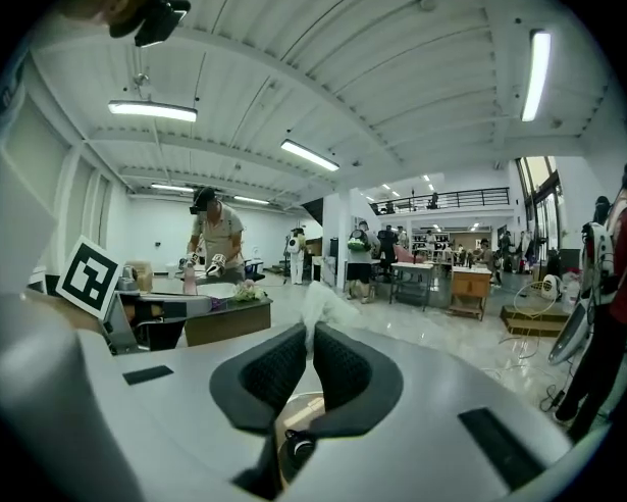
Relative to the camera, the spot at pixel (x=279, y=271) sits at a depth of 534 cm.
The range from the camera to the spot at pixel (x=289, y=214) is 553 cm.
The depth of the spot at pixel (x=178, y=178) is 285 cm.
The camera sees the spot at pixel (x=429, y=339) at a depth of 141 cm.
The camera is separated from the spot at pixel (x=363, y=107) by 146 cm.
